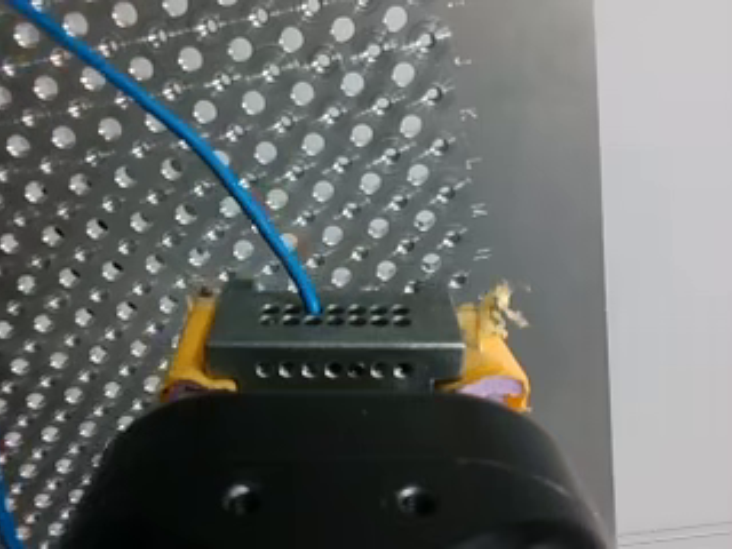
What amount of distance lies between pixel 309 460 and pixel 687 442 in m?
0.354

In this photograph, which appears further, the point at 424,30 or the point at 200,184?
the point at 200,184

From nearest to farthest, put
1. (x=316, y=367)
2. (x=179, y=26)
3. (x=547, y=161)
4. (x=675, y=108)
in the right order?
(x=316, y=367)
(x=179, y=26)
(x=547, y=161)
(x=675, y=108)

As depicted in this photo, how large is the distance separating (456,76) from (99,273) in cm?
17.6

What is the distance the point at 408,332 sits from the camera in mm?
116

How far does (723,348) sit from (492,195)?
6.14 inches

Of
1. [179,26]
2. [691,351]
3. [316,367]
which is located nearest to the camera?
[316,367]

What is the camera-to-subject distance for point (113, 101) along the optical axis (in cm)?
27.2

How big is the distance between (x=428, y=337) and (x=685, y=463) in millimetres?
326

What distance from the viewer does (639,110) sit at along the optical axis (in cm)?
30.5

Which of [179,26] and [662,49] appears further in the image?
[662,49]

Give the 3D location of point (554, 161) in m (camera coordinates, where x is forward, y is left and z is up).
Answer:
(0.284, -0.077, 0.046)

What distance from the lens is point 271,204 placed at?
291mm

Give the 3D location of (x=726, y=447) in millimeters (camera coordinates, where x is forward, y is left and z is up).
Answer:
(377, -192, -92)

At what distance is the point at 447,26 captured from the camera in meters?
0.263

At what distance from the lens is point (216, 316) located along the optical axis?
12.1cm

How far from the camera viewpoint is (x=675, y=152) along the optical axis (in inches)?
12.27

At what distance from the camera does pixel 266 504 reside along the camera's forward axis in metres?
0.072

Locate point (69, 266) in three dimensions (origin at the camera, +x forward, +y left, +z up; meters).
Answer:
(0.302, 0.133, 0.004)

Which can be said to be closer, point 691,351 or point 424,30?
point 424,30

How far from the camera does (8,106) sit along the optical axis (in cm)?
27.3

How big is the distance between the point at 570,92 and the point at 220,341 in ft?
0.679
